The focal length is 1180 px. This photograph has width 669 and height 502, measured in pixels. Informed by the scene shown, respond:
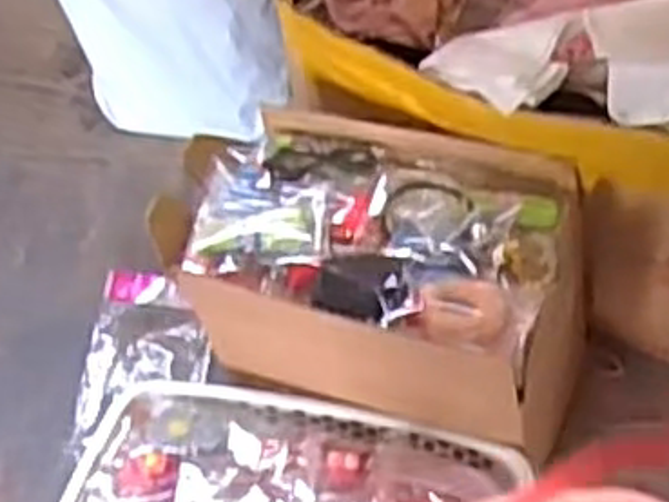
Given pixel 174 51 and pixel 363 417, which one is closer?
pixel 363 417

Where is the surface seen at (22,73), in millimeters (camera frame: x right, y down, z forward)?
(-310, -177, 1190)

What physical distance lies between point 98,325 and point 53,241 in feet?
0.401

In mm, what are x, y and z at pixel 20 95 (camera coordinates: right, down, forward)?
(-307, -153, 1175)

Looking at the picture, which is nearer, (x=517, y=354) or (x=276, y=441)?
(x=517, y=354)

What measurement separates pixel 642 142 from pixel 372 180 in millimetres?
177

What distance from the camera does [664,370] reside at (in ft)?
2.956

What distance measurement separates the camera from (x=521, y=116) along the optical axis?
71.8cm

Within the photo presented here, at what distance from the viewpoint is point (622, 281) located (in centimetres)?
82.7

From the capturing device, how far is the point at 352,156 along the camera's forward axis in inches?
31.15

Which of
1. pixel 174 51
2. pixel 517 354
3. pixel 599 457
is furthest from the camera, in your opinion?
pixel 174 51

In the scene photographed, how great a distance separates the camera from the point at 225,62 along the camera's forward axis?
3.328 ft

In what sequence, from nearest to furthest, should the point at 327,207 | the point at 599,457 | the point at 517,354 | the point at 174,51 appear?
the point at 517,354 < the point at 327,207 < the point at 599,457 < the point at 174,51

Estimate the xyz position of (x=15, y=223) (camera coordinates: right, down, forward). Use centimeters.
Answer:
(-28.7, -2.5, 108.2)

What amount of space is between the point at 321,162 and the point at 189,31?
27.2cm

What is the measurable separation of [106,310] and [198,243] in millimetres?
241

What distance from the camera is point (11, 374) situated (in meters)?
0.970

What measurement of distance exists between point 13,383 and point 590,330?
45.8cm

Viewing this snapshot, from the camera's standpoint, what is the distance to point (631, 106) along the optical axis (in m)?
0.683

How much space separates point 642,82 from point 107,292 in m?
0.492

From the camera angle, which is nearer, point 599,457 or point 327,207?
point 327,207

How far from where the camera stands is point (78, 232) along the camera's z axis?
3.477ft

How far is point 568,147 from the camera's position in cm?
72.7
